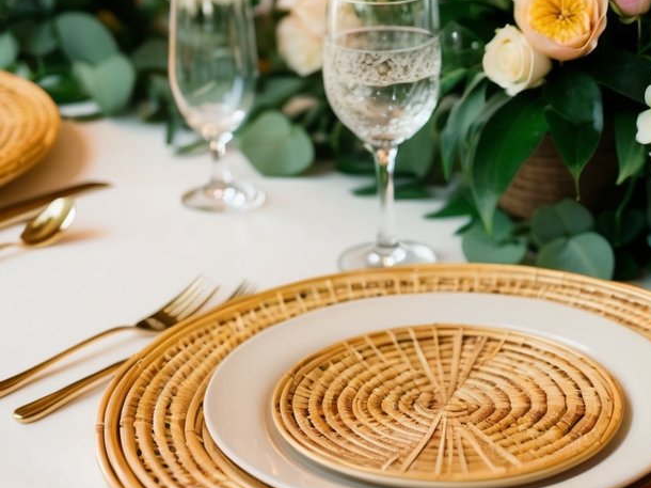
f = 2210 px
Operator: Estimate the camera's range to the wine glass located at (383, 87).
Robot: 1.3 m from the camera.
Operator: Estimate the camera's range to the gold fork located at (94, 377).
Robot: 1.2 m from the camera.
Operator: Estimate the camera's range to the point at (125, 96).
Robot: 1.7 m from the camera.
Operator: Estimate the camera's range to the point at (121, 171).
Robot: 1.5 m from the camera.
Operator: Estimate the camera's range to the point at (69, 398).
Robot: 1.2 m from the camera.
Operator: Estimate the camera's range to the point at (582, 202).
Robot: 1.4 m from the camera.
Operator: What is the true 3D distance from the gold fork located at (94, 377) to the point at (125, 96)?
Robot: That's roughly 0.5 m.
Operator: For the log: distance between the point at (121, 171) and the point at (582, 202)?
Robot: My estimate is 0.4 m.
